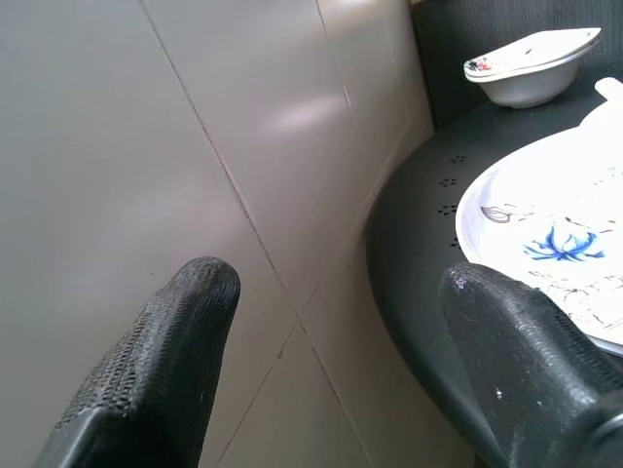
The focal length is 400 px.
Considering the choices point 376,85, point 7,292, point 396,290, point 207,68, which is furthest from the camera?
point 376,85

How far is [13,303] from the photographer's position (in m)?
0.13

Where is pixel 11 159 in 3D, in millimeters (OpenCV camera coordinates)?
(-101, -25, 131)

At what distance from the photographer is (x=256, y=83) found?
25.7 centimetres

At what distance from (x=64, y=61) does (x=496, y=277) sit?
6.56 inches

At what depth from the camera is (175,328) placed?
0.07 metres

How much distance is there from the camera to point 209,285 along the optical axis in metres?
0.08

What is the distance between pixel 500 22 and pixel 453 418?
2.011ft

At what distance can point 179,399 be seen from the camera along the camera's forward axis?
65mm

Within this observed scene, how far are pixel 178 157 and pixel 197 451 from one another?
0.15 meters

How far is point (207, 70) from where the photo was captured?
8.59 inches

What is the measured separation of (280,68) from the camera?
28.6 centimetres

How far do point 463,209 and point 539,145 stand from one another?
0.09 m

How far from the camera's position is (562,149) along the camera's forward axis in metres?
0.29

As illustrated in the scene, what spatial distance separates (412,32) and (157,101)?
55.7 centimetres

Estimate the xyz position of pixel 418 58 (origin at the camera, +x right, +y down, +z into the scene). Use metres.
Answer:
(0.169, -0.287, 0.647)

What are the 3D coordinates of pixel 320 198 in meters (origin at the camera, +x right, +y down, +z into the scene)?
(0.005, -0.028, 0.323)

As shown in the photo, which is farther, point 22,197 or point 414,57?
point 414,57

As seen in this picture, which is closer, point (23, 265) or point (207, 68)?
point (23, 265)

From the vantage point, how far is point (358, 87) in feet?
1.35

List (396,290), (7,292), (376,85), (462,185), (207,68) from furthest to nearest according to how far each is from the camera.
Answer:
(376,85), (462,185), (396,290), (207,68), (7,292)

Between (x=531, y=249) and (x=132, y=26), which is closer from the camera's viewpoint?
(x=132, y=26)

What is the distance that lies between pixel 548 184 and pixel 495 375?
0.847 feet
